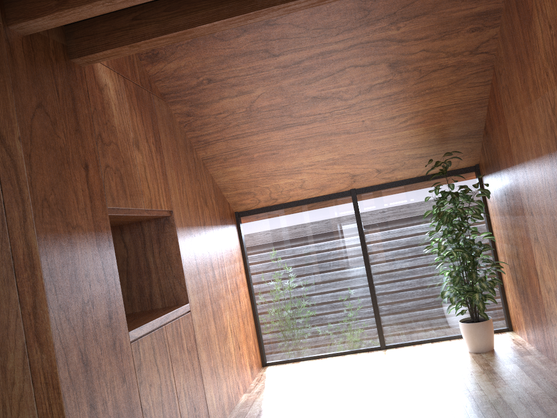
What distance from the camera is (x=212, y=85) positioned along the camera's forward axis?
11.5 ft

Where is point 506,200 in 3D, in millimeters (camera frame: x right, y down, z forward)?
(1810, -67, 3810)

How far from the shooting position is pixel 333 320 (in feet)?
15.5

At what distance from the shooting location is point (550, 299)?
3247 mm

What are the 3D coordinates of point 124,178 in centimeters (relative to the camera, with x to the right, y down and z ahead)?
(-86, -17, 274)

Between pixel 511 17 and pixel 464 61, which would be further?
pixel 464 61

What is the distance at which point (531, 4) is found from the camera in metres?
2.66

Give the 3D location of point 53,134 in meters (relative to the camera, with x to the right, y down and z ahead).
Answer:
(-0.99, -0.33, 2.16)

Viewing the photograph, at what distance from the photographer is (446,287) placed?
4.53 meters

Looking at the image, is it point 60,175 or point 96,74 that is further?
point 96,74

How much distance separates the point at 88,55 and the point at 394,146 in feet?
8.69

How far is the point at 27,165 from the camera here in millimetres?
1950

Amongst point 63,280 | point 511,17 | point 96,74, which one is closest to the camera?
point 63,280

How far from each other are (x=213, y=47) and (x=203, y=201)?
4.19ft

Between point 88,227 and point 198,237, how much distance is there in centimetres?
147

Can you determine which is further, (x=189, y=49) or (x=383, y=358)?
(x=383, y=358)

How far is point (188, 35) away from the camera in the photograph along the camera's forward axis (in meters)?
2.38

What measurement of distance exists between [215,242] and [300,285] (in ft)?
3.69

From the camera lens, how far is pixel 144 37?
2.35 metres

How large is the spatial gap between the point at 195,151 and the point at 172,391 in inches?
77.8

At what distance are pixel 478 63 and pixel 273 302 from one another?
282cm

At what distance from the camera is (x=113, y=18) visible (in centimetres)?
238

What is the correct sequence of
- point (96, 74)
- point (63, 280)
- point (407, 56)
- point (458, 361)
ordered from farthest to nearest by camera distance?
point (458, 361) → point (407, 56) → point (96, 74) → point (63, 280)
